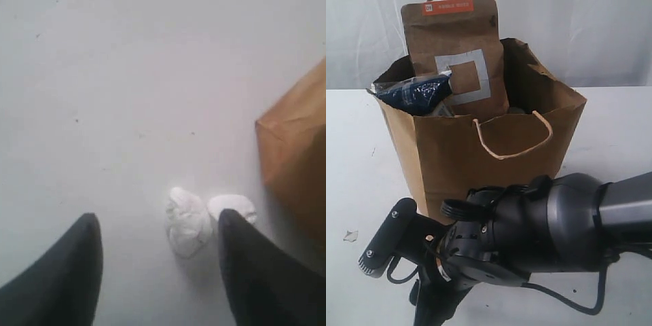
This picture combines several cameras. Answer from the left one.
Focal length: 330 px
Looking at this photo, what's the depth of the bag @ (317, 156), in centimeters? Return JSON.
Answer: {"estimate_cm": 13.1}
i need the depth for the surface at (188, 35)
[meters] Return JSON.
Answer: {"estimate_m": 0.164}
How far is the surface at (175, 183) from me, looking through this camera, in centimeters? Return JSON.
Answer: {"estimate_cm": 15.8}
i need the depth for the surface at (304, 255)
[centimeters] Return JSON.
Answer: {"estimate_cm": 17.2}
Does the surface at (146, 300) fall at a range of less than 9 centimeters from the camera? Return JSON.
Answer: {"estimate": false}
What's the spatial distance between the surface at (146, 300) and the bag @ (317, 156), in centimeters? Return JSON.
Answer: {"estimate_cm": 9.4}
